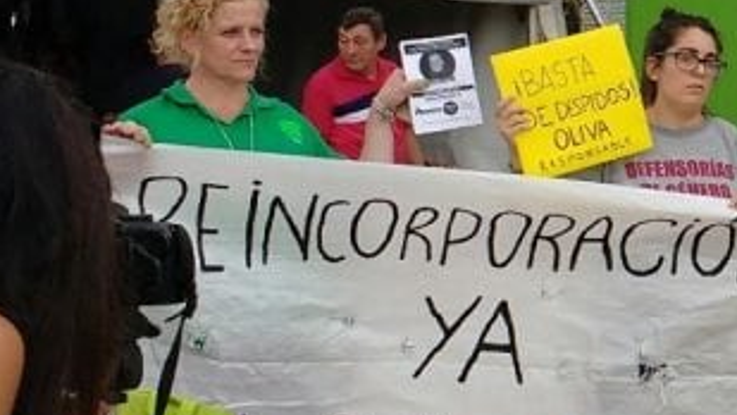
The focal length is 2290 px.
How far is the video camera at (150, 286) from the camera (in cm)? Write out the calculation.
Edges: (124, 209), (124, 395)
Real span: about 24.1 cm
Span in pixels = 395 - 209 = 186 px
Depth = focal length * real span / span in pixels = 2290 * 24.1 / 186 = 296.7 cm
